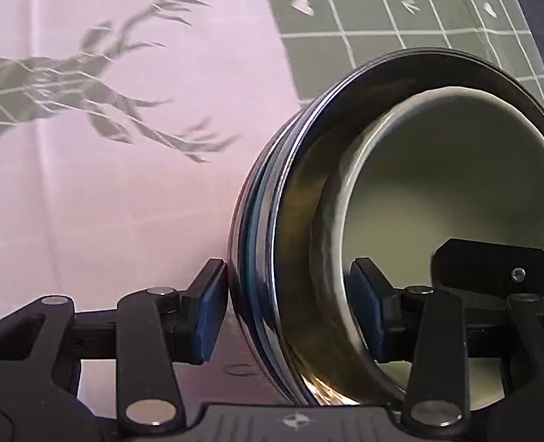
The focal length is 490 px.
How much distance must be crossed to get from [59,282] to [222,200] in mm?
100

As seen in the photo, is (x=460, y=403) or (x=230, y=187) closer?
(x=460, y=403)

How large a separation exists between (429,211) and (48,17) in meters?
0.237

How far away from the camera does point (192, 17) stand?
28.1cm

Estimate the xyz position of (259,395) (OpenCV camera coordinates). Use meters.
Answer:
(-0.007, 0.096, 0.254)

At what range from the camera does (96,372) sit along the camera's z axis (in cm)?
22.9

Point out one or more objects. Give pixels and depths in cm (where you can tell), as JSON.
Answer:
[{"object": "pale green bowl", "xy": [461, 176], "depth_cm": 16.2}, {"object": "pink deer-print runner", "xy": [45, 33], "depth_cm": 24.7}, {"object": "steel bowl", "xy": [293, 190]}]

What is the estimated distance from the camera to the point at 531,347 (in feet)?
0.238

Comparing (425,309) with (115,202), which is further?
(115,202)

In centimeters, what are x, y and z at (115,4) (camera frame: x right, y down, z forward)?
(-9.8, -13.0, 26.5)

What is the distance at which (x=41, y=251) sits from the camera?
0.755 feet

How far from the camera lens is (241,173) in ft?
0.904

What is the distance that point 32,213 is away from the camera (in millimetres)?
232

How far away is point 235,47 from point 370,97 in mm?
179

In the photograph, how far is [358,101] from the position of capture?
5.16 inches

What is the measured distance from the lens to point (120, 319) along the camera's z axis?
9.3cm

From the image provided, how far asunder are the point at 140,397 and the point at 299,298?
2.30 inches

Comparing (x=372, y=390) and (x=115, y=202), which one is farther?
(x=115, y=202)
